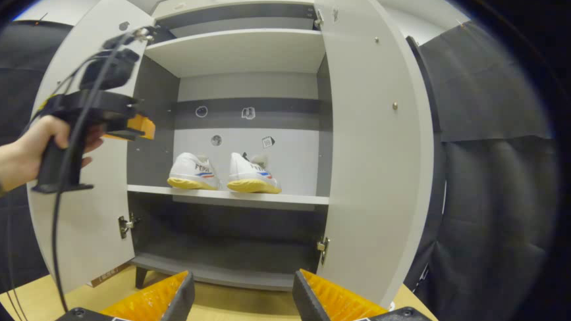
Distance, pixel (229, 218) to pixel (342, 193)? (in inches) My estimate is 16.9 inches.
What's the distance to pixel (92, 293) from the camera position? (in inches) It's about 10.0 inches away.
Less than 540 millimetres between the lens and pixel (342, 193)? Yes.
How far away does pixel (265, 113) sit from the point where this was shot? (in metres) 0.675 metres or so.
